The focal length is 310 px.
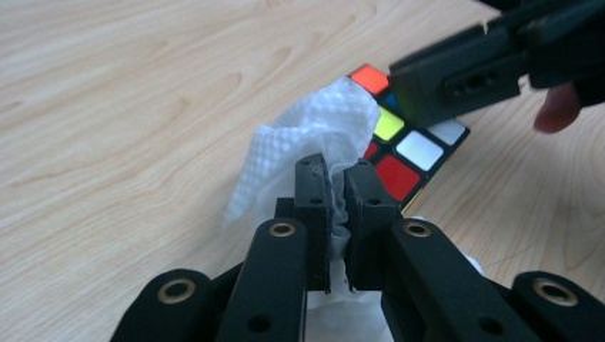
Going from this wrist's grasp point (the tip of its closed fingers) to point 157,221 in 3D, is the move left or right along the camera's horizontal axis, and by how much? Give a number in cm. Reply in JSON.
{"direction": "left", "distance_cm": 7.9}

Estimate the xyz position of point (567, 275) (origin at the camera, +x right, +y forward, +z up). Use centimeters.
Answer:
(13.4, 15.6, -5.3)

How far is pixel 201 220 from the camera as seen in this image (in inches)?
5.97

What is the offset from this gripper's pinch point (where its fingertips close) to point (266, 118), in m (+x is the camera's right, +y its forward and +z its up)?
(-0.032, 0.082, 0.041)

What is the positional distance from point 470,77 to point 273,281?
9.4 cm

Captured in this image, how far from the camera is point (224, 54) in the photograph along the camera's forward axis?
228 mm

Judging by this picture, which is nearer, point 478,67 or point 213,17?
point 478,67

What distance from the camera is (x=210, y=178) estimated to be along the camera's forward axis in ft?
0.54

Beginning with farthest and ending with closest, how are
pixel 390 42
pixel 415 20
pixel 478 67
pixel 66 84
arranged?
pixel 415 20, pixel 390 42, pixel 66 84, pixel 478 67

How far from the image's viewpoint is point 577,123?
0.23 metres

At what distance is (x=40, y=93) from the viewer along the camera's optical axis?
0.19 m

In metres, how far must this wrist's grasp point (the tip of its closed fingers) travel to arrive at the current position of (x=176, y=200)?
0.09

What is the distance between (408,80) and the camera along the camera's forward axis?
112 millimetres

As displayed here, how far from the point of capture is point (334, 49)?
0.25 metres

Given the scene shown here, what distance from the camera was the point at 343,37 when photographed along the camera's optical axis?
25.8 centimetres

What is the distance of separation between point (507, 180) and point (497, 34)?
0.12 meters

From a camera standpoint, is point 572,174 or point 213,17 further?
point 213,17

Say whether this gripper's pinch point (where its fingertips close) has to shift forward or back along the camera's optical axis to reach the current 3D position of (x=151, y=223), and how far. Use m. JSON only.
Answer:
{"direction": "forward", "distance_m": 0.035}

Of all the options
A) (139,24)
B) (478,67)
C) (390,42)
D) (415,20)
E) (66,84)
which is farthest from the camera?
(415,20)

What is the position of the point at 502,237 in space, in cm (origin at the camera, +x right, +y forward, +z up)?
(10.7, 16.4, -3.5)

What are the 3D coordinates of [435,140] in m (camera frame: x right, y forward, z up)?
(0.052, 0.120, 0.012)

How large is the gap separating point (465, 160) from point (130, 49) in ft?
0.79

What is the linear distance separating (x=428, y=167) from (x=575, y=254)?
12.0 centimetres

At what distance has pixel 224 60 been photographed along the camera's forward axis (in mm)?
224

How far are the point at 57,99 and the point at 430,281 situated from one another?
0.741ft

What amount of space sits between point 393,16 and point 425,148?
22.2cm

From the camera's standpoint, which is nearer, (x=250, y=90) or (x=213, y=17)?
(x=250, y=90)
